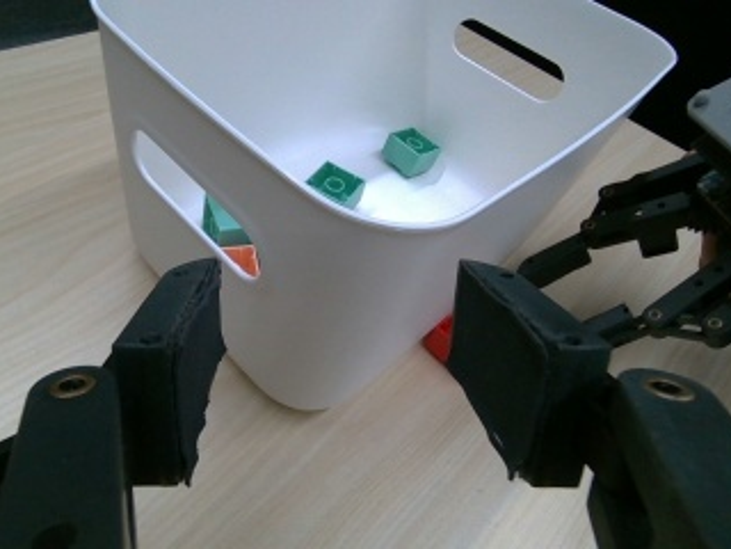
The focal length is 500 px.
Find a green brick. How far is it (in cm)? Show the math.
Location: (410, 152)
Edges: (390, 135), (428, 167)
Size in the image = sqrt((428 - 390)**2 + (167 - 135)**2) = 50 px
True size ~ 3.8 cm
Distance from the camera = focal length * true size / size in the image = 500 * 3.8 / 50 = 38.0 cm
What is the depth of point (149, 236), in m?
0.26
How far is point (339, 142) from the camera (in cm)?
39.0
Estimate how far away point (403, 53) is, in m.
0.37
